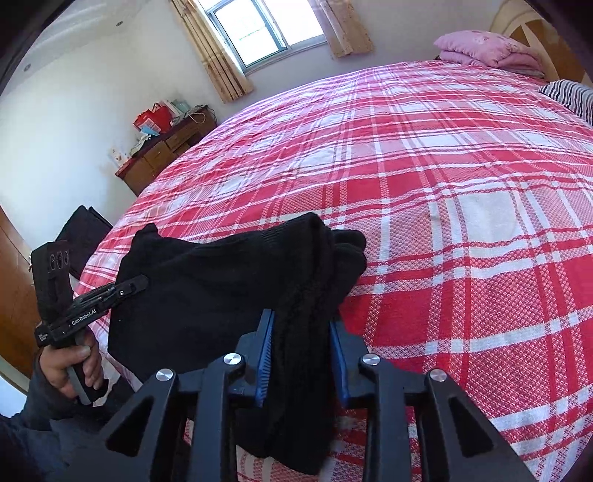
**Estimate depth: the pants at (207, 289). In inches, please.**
6.9 inches

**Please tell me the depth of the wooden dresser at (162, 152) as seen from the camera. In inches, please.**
68.0 inches

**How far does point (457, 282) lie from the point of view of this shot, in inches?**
4.5 inches

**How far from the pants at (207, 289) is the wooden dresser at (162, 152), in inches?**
87.2 inches

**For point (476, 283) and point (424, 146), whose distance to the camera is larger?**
point (424, 146)

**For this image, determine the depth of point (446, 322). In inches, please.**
4.1 inches

